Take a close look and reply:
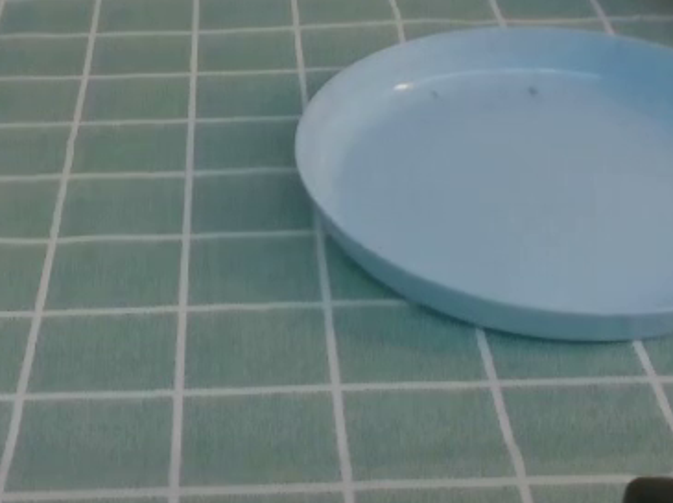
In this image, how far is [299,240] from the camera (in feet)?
1.090

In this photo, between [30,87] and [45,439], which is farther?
[30,87]

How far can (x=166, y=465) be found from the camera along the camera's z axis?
262 millimetres

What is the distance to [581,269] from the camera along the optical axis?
321 millimetres

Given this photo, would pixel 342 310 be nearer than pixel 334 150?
Yes

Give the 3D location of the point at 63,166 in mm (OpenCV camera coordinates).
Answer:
(-89, -28, 362)

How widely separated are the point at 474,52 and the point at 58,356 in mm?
195

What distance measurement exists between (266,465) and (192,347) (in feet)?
0.149

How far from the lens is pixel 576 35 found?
1.330 ft

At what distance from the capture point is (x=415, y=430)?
0.272m

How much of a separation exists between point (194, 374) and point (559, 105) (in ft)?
0.572

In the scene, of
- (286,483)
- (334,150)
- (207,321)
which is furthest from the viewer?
(334,150)

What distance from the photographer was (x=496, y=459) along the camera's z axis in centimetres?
26.5

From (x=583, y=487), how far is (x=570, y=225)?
0.329 feet

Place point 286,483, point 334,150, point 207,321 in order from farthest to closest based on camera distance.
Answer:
point 334,150
point 207,321
point 286,483

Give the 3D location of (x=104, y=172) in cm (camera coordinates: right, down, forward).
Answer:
(-7.5, -2.6, 36.0)

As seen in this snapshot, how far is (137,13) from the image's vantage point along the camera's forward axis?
0.449 metres

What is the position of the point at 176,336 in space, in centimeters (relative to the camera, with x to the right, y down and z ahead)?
(-4.3, 2.3, 29.8)

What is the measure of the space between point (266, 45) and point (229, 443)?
205 mm

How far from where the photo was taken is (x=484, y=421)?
275 mm

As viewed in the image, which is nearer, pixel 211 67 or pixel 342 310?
pixel 342 310

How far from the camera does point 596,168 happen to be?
361 millimetres

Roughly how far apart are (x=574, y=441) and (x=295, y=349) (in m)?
0.074
